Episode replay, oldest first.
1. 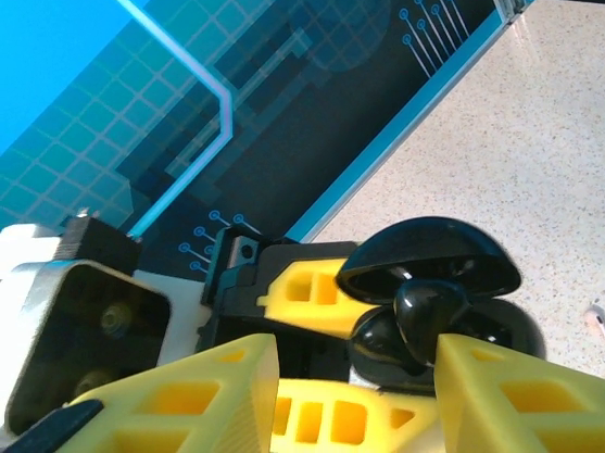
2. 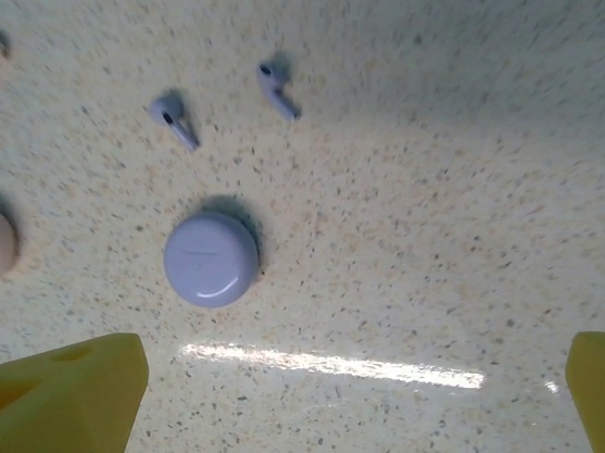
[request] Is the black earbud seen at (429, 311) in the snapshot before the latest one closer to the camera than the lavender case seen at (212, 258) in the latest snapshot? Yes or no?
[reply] Yes
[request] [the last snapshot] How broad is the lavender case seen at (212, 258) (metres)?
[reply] About 0.049 meters
